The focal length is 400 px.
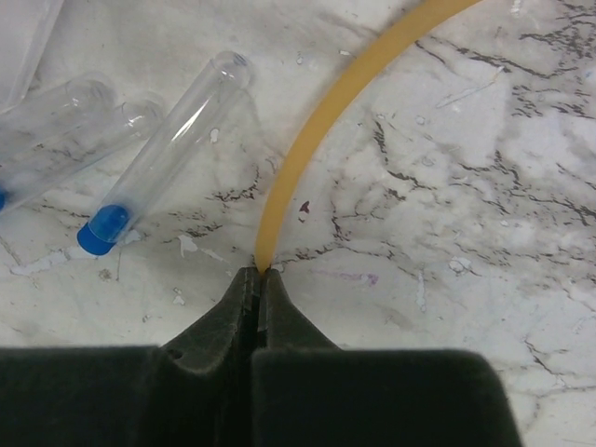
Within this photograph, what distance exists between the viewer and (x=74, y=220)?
5.72 inches

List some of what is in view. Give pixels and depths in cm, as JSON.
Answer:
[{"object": "tan rubber tube", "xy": [318, 122], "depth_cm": 12.7}]

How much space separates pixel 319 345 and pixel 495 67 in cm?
9.5

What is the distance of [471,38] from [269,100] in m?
0.060

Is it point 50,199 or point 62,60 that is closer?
point 62,60

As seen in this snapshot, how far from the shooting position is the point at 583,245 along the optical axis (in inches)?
5.77

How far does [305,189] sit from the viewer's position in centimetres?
13.8

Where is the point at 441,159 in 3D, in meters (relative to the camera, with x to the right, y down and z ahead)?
(0.046, -0.020, 0.132)

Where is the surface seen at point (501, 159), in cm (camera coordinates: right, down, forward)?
(6.5, -2.0, 13.2)

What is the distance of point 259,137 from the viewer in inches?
5.09

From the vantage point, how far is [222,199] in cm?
14.0

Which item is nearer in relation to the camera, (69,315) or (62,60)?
(62,60)

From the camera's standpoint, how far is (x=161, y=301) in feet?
0.534

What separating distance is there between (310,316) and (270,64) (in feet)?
0.318

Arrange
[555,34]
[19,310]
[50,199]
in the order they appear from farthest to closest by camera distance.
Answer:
[19,310] > [50,199] > [555,34]

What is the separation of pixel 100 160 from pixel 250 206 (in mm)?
53

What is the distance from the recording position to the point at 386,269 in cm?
15.3

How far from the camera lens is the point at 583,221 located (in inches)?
5.59
